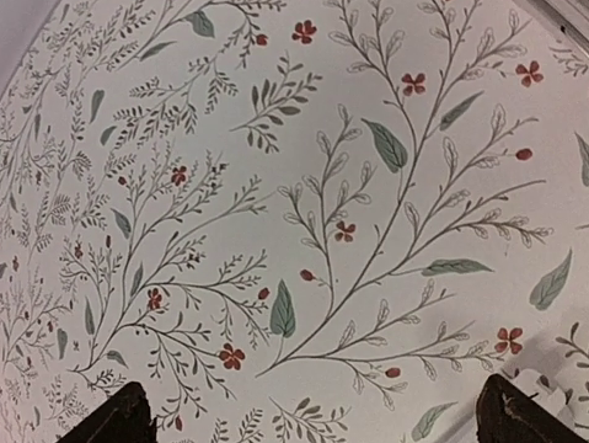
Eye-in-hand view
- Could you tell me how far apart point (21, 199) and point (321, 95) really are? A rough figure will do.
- 0.36 m
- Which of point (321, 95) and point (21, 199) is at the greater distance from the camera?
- point (21, 199)
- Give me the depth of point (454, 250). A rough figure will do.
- 0.20 m
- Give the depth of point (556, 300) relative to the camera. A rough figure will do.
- 0.17 m
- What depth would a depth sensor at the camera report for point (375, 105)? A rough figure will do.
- 0.22 m
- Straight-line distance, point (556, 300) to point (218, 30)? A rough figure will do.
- 0.27 m
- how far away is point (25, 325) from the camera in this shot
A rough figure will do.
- 0.39 m
